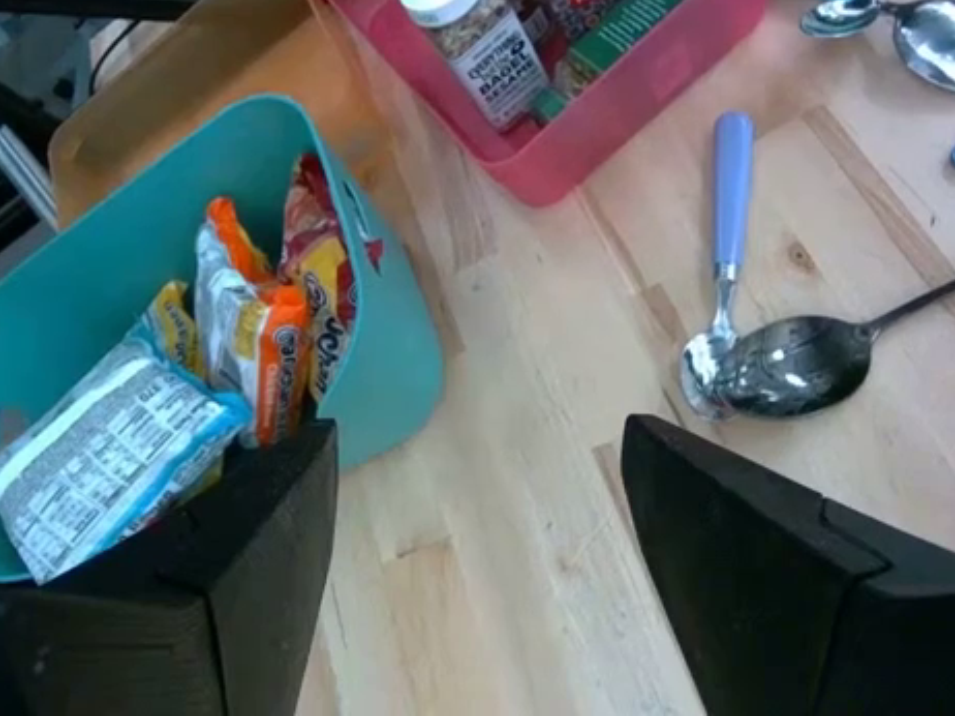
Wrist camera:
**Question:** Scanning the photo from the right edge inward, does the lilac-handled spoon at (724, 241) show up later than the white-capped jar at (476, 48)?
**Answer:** No

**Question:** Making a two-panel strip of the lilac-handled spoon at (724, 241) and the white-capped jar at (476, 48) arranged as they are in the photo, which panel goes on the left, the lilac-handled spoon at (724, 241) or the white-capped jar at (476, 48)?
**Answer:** The white-capped jar

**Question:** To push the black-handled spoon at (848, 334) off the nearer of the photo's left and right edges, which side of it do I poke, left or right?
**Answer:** Left

